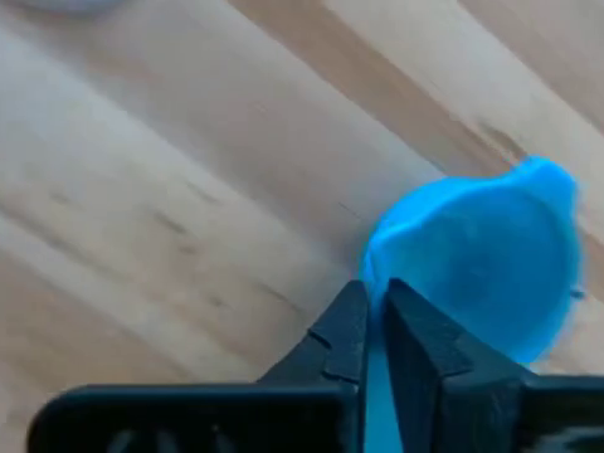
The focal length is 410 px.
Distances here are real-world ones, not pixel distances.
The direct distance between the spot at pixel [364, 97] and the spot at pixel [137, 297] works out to 9.6 centimetres.
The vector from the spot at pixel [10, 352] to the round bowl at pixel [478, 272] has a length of 15.1 centimetres.
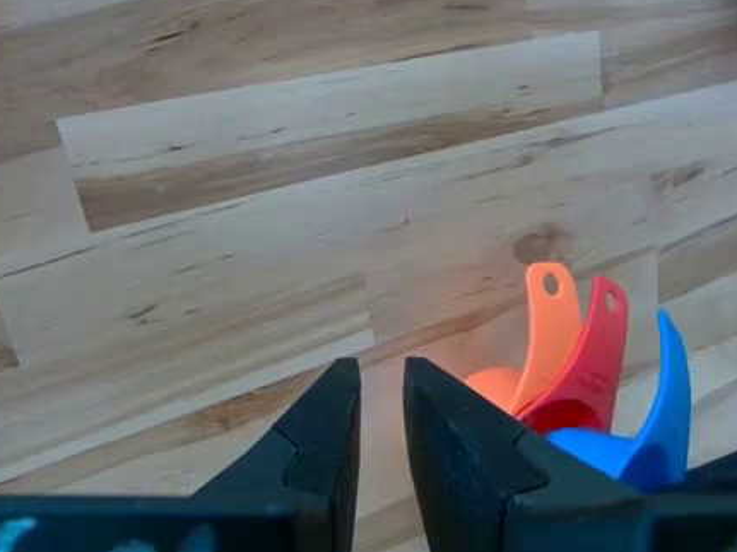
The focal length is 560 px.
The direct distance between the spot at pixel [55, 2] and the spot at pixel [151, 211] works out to 8.2 centimetres.
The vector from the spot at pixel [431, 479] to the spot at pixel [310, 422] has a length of 2.3 centimetres.
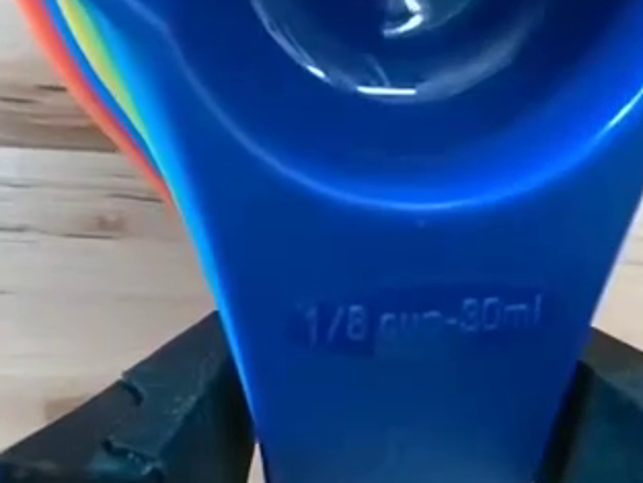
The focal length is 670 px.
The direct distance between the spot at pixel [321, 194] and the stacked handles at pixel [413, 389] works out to 2.7 centimetres.
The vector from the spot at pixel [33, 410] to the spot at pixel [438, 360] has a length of 11.3 centimetres.
